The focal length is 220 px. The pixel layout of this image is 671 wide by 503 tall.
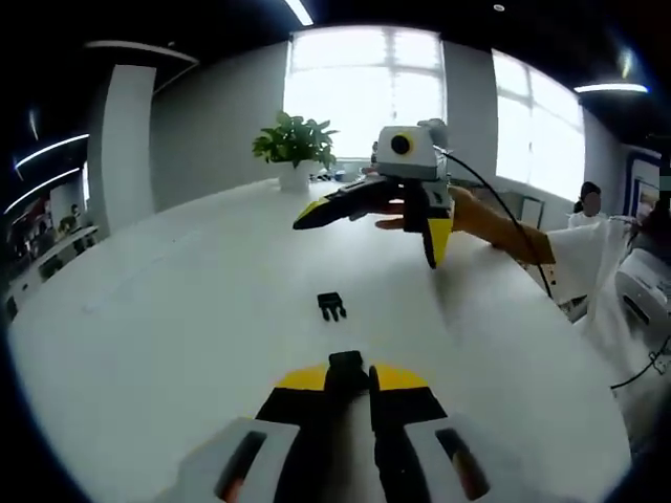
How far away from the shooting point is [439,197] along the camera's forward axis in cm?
20.7

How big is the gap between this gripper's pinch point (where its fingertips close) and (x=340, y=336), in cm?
4.0

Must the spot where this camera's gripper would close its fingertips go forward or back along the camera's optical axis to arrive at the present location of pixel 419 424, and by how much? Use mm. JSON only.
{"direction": "back", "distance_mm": 68}

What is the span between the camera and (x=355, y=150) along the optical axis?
83.85 inches

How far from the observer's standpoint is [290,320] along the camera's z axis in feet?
0.590

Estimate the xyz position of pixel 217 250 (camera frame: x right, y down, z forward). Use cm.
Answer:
(-20.3, -2.1, 31.4)

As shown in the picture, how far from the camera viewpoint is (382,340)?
0.161 metres

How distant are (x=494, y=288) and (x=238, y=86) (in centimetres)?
292.2

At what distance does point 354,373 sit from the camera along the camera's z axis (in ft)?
0.394

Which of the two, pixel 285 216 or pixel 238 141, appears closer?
pixel 285 216

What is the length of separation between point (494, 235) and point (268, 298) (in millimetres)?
336

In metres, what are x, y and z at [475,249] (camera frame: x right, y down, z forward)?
(0.217, -0.023, 0.323)

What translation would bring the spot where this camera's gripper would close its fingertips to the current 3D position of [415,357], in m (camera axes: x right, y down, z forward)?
(0.053, 0.017, 0.019)

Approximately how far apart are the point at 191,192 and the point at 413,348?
3070 mm

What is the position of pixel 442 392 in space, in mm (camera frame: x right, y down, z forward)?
(63, 82, 114)

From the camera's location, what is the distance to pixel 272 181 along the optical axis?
133.6cm

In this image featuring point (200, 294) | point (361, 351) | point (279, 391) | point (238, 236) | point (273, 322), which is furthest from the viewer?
point (238, 236)

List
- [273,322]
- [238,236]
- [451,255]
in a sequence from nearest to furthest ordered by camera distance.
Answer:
[273,322]
[451,255]
[238,236]

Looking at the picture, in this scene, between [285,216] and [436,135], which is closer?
[436,135]

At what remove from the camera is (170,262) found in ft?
0.904

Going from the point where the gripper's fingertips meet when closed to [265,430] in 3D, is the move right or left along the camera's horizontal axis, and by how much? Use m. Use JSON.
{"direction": "left", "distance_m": 0.022}

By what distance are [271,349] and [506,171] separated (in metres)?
2.788

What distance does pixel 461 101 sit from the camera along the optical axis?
5.362 feet

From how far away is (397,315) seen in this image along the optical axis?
0.186 metres

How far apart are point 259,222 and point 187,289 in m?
0.267

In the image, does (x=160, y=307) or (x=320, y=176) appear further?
(x=320, y=176)

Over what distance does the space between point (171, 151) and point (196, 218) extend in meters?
2.707
